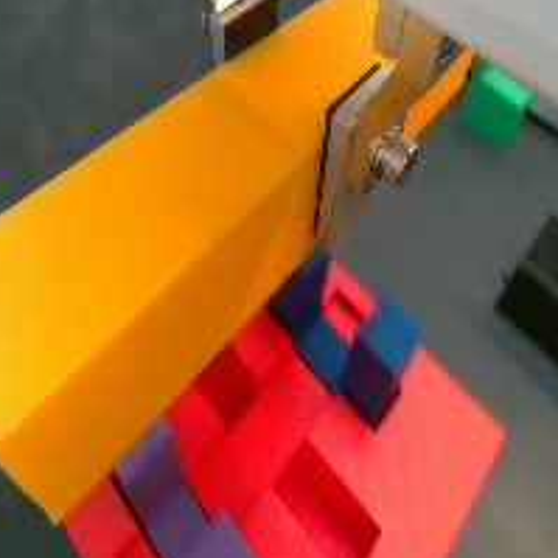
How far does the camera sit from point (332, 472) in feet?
0.921

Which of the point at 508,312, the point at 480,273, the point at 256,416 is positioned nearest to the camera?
the point at 256,416

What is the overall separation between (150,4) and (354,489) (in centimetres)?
36.3

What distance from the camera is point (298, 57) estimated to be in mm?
147

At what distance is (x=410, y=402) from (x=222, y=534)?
155 millimetres

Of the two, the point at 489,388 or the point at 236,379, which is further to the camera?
the point at 489,388

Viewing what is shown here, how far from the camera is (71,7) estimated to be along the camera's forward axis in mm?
365

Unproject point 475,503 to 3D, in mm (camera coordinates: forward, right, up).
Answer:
(331, 145, -124)

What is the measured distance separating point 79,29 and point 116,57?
0.112ft

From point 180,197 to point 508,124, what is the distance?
1.625ft

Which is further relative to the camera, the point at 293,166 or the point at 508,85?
the point at 508,85

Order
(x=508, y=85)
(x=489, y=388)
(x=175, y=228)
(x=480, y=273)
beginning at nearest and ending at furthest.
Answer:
1. (x=175, y=228)
2. (x=489, y=388)
3. (x=480, y=273)
4. (x=508, y=85)

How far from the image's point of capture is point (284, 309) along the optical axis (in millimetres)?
311

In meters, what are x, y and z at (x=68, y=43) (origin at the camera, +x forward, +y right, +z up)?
(0.366, -0.182, 0.153)

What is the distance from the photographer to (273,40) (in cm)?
15.1

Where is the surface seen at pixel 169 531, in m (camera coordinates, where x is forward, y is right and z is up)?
(0.263, -0.066, -0.114)

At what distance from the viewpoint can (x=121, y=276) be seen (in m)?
0.099

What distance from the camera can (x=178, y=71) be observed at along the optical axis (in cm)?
42.6

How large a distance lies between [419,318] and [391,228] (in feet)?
0.266

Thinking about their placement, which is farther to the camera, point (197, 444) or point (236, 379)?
point (236, 379)

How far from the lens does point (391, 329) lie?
0.861ft

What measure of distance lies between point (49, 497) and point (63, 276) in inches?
1.56

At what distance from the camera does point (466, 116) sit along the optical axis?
535mm
